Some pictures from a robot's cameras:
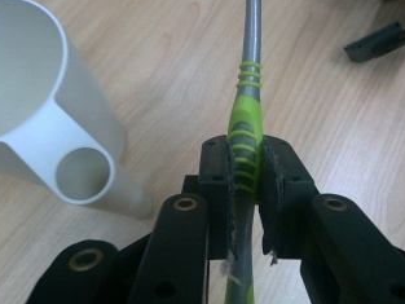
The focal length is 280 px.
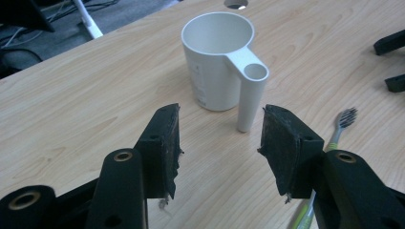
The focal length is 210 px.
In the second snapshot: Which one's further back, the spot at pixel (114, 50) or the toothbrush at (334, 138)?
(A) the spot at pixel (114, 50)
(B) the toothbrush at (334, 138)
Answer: A
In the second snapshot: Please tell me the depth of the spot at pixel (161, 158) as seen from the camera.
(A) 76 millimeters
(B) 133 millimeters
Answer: A
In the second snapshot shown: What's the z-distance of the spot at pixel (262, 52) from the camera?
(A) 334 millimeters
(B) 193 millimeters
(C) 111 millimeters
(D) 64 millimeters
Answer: A
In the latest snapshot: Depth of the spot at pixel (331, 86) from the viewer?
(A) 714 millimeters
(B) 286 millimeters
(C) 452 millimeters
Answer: B
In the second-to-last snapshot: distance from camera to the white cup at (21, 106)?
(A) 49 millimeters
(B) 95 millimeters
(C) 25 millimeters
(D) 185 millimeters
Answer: D
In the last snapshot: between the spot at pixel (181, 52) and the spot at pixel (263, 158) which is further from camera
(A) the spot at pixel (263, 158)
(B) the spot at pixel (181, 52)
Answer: B
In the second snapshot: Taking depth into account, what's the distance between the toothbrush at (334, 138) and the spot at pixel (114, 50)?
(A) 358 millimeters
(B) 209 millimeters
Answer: A
